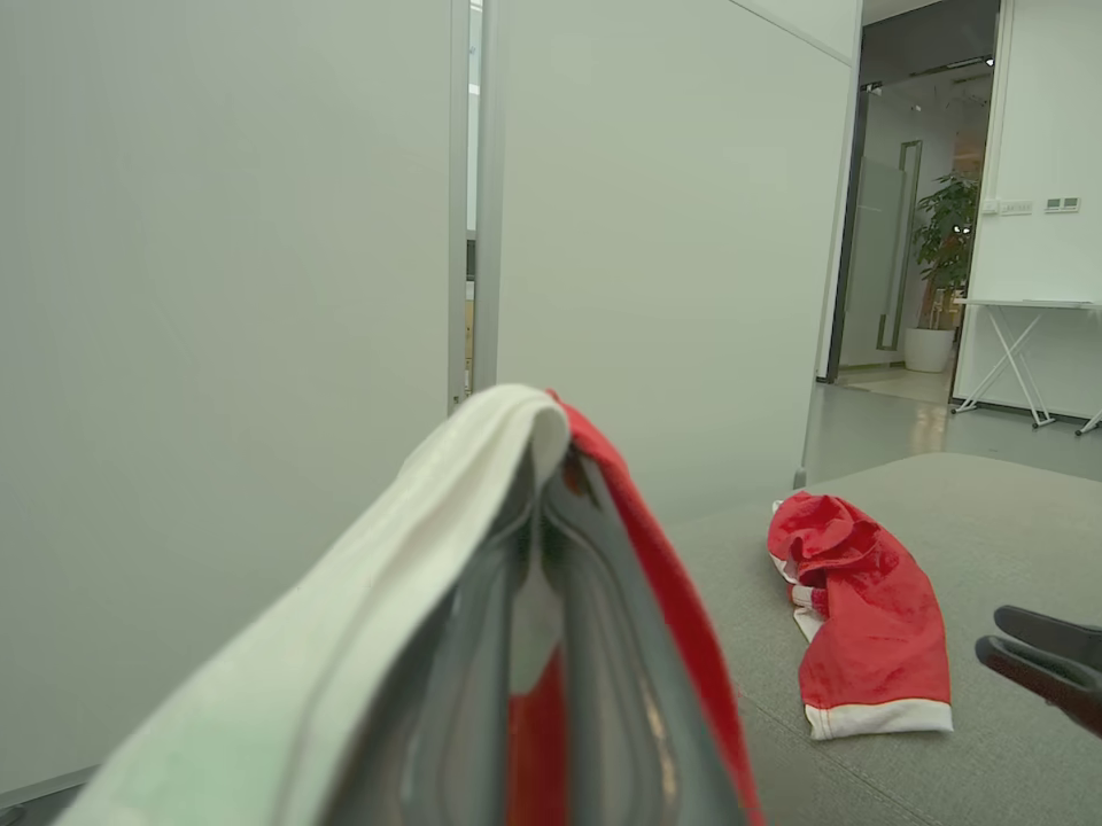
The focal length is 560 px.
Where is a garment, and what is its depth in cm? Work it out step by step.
Location: (867, 615)
Edge pixels: (800, 628), (934, 598)
Apparent size = √((934 - 800)² + (628 - 598)²) = 137 px
True size ≈ 12.8 cm
Distance from the camera = focal length · true size / apparent size = 560 · 12.8 / 137 = 52.3 cm
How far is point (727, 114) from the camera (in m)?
1.098
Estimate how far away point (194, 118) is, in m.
0.615
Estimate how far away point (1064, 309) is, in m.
3.076
